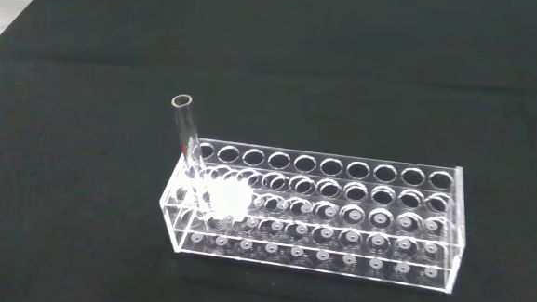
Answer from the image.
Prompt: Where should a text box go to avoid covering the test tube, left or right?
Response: right

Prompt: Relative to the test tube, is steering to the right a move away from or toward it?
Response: away from

